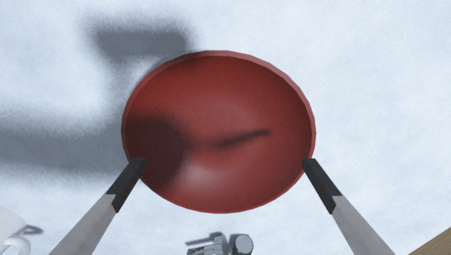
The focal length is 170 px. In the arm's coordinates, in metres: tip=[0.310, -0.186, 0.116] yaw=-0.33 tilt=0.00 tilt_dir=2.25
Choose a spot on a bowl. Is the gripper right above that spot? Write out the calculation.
Bowl: at (218, 131)
Spot straight below the gripper: (224, 126)
Offset right in the image ~ -0.005 m
Offset up in the image ~ -0.006 m
Image right, in the arm's axes = (cos(yaw), sin(yaw)) = (cos(-0.33), sin(-0.33)) = (0.946, -0.324)
Image up, in the arm's axes = (-sin(yaw), cos(yaw)) = (0.324, 0.946)
Move = offset right * image right + offset up * image up = -0.005 * (0.946, -0.324) + (-0.006) * (0.324, 0.946) = (-0.007, -0.004) m
New position = tip + move = (0.310, -0.186) + (-0.007, -0.004) = (0.303, -0.190) m
Length of the move = sqrt((-0.007)**2 + (-0.004)**2) = 0.008 m
Lined up (within 0.02 m)? 0.008 < 0.02, so yes
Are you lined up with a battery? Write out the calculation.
Battery: at (242, 245)
Spot straight below the gripper: (224, 126)
Offset right in the image ~ 0.025 m
Offset up in the image ~ -0.174 m
Image right, in the arm's axes = (cos(yaw), sin(yaw)) = (cos(-0.33), sin(-0.33)) = (0.946, -0.324)
Image up, in the arm's axes = (-sin(yaw), cos(yaw)) = (0.324, 0.946)
Move = offset right * image right + offset up * image up = 0.025 * (0.946, -0.324) + (-0.174) * (0.324, 0.946) = (-0.033, -0.173) m
New position = tip + move = (0.310, -0.186) + (-0.033, -0.173) = (0.277, -0.359) m
Length of the move = sqrt((-0.033)**2 + (-0.173)**2) = 0.176 m
Lined up (within 0.02 m)? 0.176 >= 0.02, so no
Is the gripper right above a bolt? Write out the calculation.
Bolt: at (212, 249)
Spot straight below the gripper: (224, 126)
Offset right in the image ~ -0.015 m
Offset up in the image ~ -0.181 m
Image right, in the arm's axes = (cos(yaw), sin(yaw)) = (cos(-0.33), sin(-0.33)) = (0.946, -0.324)
Image up, in the arm's axes = (-sin(yaw), cos(yaw)) = (0.324, 0.946)
Move = offset right * image right + offset up * image up = -0.015 * (0.946, -0.324) + (-0.181) * (0.324, 0.946) = (-0.073, -0.166) m
New position = tip + move = (0.310, -0.186) + (-0.073, -0.166) = (0.237, -0.352) m
Length of the move = sqrt((-0.073)**2 + (-0.166)**2) = 0.181 m
Lined up (within 0.02 m)? 0.181 >= 0.02, so no
